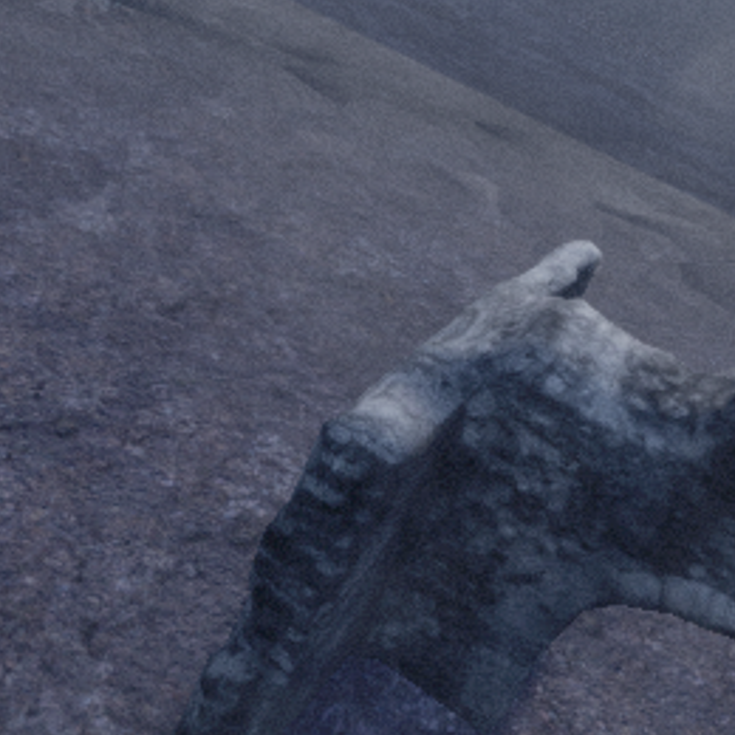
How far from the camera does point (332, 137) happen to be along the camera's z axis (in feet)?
34.9

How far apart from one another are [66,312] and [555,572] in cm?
388

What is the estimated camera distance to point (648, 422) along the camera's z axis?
360 centimetres

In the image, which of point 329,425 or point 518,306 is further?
point 518,306

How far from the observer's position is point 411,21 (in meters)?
16.9

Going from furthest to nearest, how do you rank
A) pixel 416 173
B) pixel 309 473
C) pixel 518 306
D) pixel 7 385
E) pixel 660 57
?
pixel 660 57 → pixel 416 173 → pixel 7 385 → pixel 518 306 → pixel 309 473

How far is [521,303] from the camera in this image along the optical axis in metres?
4.31

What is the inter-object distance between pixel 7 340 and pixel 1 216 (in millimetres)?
1598

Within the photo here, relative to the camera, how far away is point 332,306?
7.46 m

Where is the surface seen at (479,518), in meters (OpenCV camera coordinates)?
(0.49, 0.67, 3.98)

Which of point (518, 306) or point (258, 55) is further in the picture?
point (258, 55)

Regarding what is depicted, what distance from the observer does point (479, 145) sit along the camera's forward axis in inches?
480

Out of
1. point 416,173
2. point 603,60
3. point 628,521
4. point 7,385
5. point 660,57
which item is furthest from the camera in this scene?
point 660,57

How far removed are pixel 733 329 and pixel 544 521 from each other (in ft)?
22.7

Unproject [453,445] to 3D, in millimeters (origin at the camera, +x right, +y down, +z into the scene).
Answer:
(364, 330, 3807)

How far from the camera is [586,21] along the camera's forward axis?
21842mm

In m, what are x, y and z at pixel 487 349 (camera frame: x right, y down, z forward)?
(0.51, -0.08, 3.85)

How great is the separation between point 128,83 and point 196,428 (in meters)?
5.68

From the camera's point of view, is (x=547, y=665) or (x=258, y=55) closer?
(x=547, y=665)

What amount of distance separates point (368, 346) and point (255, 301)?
3.14ft

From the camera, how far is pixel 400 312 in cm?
776

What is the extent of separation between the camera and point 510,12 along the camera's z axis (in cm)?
2090

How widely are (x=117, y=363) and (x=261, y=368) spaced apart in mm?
1009
